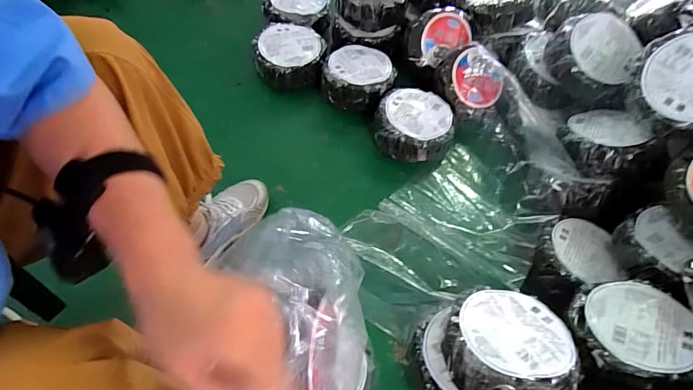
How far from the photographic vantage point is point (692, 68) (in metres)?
0.693

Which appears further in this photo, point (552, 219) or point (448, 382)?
point (552, 219)

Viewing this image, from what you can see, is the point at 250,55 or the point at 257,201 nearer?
the point at 257,201

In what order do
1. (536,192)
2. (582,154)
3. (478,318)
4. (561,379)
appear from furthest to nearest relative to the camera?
1. (536,192)
2. (582,154)
3. (478,318)
4. (561,379)

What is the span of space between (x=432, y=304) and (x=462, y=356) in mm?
155

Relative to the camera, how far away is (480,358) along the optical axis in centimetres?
54.3

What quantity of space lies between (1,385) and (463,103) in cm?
91.1

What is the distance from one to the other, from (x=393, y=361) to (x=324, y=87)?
0.637 m

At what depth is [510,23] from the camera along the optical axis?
3.450 feet

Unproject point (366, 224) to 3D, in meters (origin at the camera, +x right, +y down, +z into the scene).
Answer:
(0.042, 0.061, 0.858)

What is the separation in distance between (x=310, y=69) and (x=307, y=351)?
814mm

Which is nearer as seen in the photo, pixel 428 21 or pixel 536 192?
pixel 536 192

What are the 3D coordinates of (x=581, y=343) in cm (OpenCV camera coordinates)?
(35.8, 22.6, 63.0)

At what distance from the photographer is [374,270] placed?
756 millimetres

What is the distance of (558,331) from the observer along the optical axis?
1.905ft

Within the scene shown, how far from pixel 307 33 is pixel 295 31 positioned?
0.030 metres

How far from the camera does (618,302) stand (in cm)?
65.3

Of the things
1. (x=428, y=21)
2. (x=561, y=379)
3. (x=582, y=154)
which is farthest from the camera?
(x=428, y=21)

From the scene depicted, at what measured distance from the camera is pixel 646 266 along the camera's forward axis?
701 mm

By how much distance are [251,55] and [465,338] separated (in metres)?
0.850

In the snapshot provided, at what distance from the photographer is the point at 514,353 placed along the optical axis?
54.1 cm

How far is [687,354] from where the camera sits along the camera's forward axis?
0.581 metres

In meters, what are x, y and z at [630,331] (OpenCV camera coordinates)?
(0.419, 0.202, 0.610)
